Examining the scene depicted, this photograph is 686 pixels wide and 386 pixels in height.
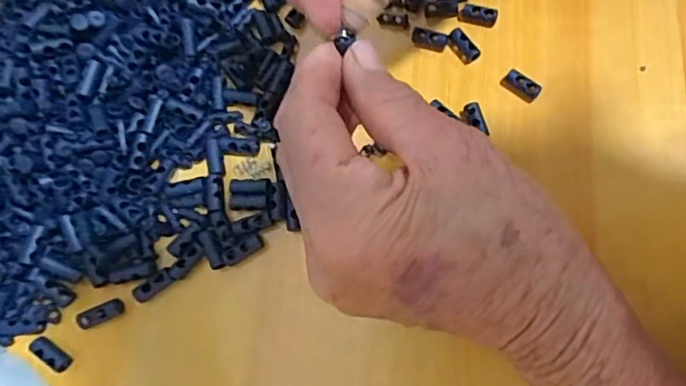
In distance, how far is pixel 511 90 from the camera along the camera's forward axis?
0.862ft

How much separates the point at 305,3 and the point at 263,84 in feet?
0.363

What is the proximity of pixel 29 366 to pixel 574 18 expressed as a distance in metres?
0.312

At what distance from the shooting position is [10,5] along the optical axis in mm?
318

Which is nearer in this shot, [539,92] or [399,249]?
[399,249]

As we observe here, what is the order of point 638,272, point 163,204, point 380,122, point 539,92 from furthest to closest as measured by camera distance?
1. point 163,204
2. point 539,92
3. point 638,272
4. point 380,122

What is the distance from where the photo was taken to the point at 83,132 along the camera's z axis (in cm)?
29.3

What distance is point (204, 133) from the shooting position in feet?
0.956

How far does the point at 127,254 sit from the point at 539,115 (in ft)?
0.686

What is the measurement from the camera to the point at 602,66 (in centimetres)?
25.7

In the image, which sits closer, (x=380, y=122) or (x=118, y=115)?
(x=380, y=122)

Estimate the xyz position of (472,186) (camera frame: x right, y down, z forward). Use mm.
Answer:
(40, -2, 162)

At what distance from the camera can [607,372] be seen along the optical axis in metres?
0.154

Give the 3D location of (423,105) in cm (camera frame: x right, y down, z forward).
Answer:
(2.8, -3.0, 18.4)

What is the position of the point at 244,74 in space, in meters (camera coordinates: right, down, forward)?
(-0.047, -0.061, 0.296)

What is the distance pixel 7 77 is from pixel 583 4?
0.287 metres

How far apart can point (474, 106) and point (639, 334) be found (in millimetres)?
139

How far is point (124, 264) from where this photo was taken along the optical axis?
287 millimetres

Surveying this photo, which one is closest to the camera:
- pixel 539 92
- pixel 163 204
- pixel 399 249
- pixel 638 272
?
pixel 399 249

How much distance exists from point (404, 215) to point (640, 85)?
0.563 ft

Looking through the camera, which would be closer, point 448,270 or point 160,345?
point 448,270

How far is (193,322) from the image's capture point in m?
0.279

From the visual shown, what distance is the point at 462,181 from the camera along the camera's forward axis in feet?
0.535
